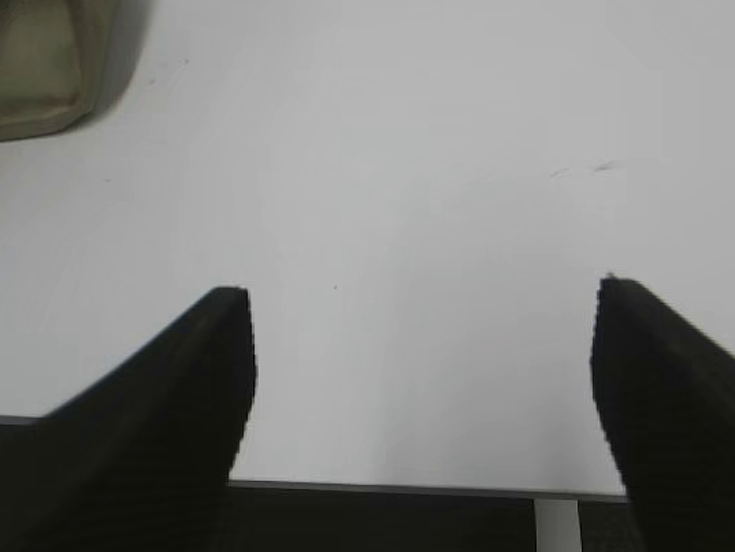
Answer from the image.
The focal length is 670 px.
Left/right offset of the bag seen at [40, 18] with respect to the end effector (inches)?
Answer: 7.9 inches left
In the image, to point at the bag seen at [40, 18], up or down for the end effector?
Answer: up
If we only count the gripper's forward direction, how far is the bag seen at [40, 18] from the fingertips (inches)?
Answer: 10.9 inches
